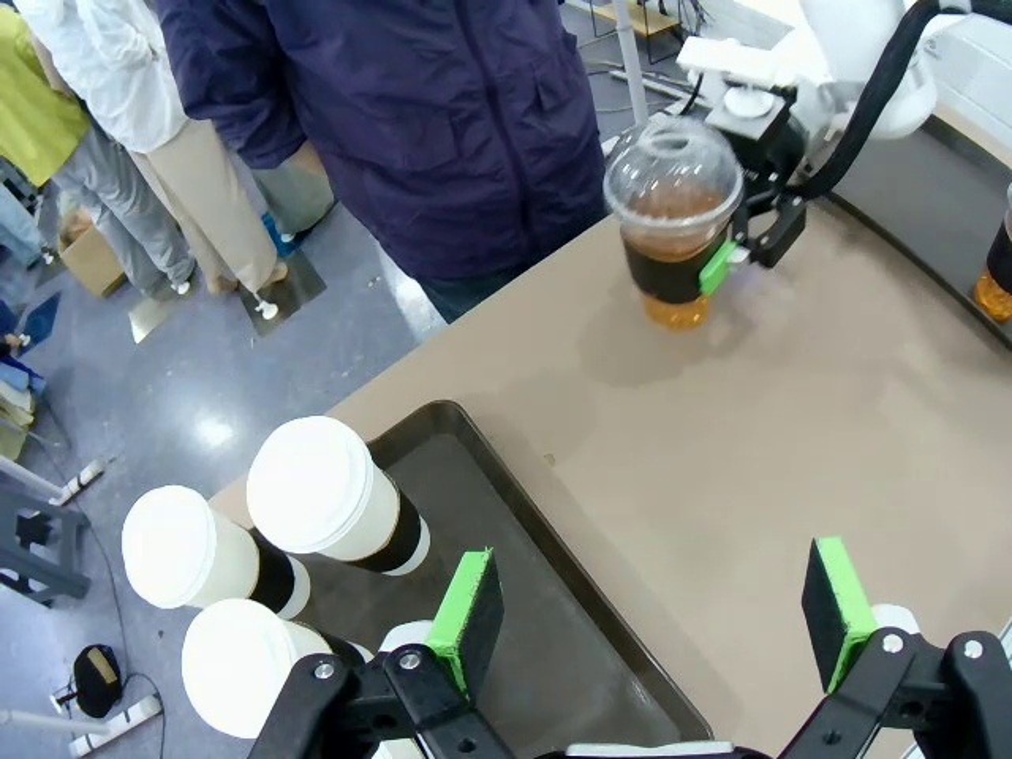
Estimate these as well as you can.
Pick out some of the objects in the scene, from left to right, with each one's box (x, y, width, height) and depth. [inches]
1. gray stool: [0, 489, 90, 117]; 60.3 in
2. cardboard box: [60, 228, 65, 69]; 80.2 in
3. white paper cup: [122, 485, 188, 133]; 13.3 in
4. white paper cup: [182, 599, 148, 139]; 11.8 in
5. white paper cup: [247, 416, 183, 160]; 13.2 in
6. black tray: [300, 402, 412, 355]; 16.2 in
7. black tray: [830, 117, 182, 232]; 21.1 in

